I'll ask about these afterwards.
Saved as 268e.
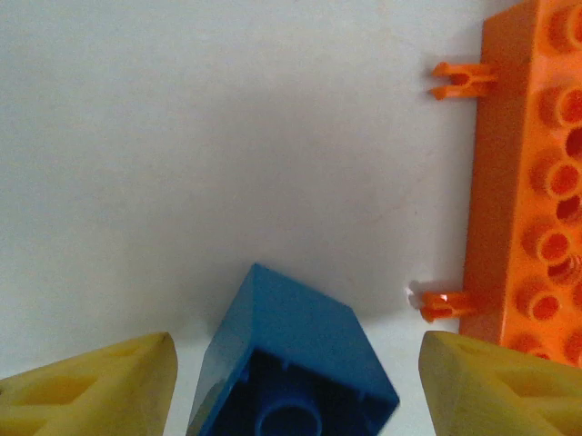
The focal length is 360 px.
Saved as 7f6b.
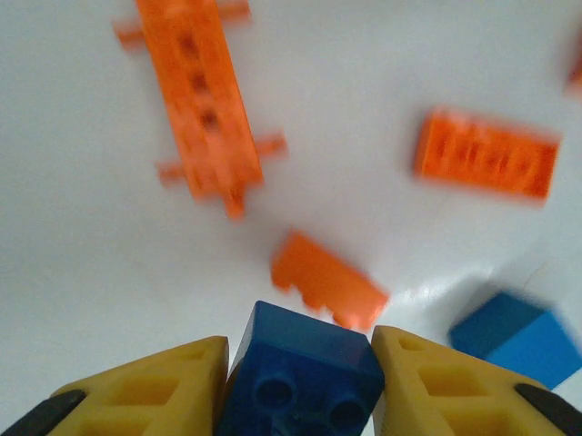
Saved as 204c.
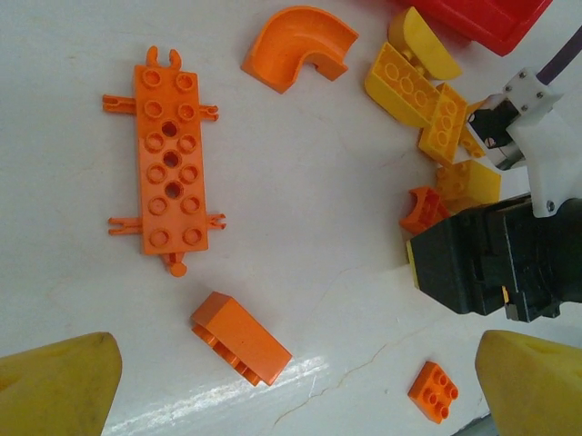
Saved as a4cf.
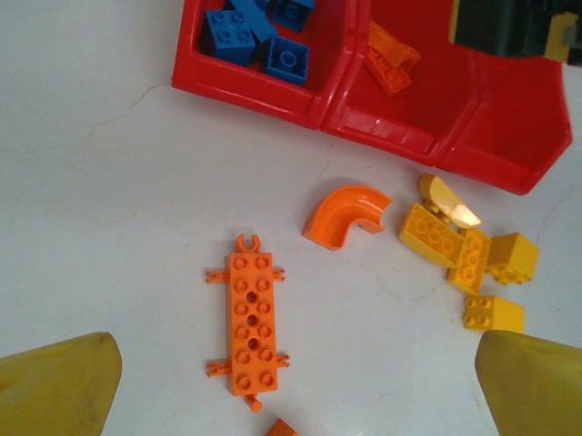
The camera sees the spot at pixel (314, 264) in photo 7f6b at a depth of 14 cm.
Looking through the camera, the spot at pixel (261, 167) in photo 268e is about 10 cm away.
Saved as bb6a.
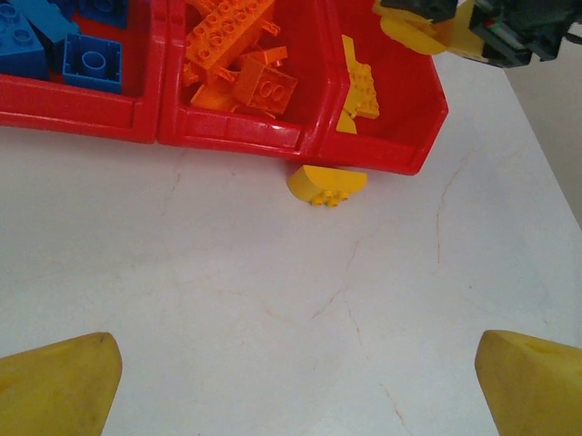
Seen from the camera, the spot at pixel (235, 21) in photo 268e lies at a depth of 9 cm.
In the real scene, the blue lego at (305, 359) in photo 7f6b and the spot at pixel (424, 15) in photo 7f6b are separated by 17 cm, point to point.
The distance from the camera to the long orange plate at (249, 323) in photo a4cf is 25 cm.
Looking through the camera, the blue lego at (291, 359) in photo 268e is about 6 cm away.
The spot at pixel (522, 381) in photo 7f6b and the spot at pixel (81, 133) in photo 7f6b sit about 18 cm from each other.
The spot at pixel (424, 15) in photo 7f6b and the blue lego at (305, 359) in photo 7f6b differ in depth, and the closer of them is the blue lego at (305, 359) in photo 7f6b.
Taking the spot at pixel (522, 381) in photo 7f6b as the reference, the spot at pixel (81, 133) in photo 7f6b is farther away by 10 cm.
